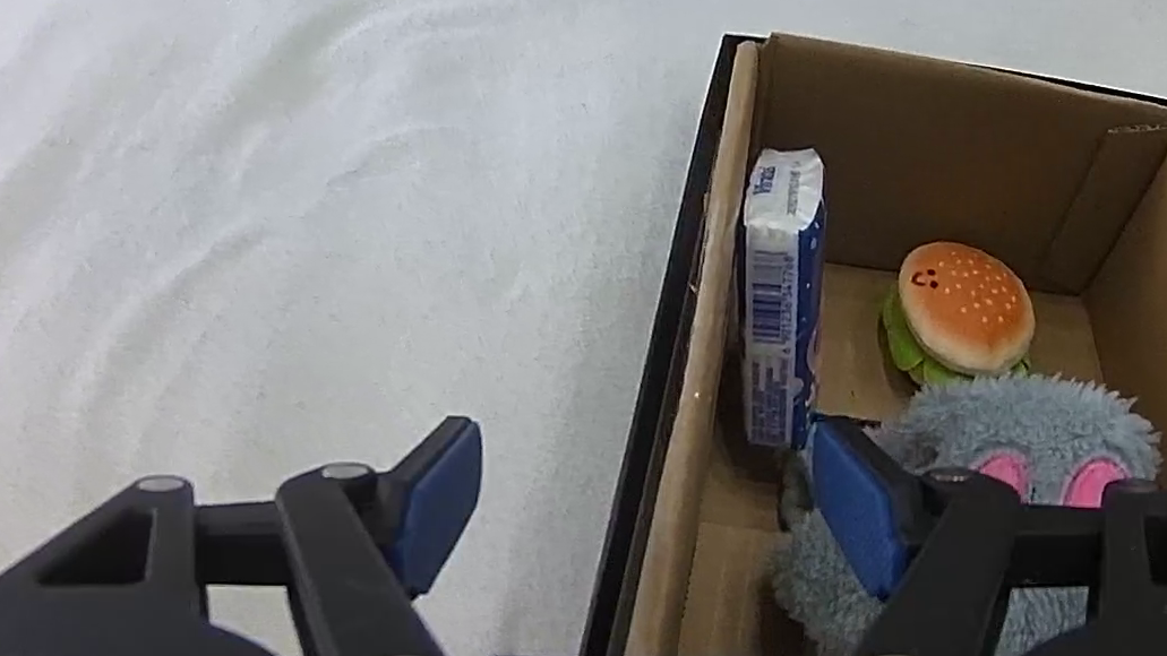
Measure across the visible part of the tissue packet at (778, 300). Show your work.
Actual size: about 8.5 cm
Opposite edges: (773, 447), (784, 152)
Size in pixels = sqrt((784 - 773)^2 + (447 - 152)^2) = 295 px
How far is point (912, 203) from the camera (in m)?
0.288
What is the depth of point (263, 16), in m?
0.468
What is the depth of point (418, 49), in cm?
44.0
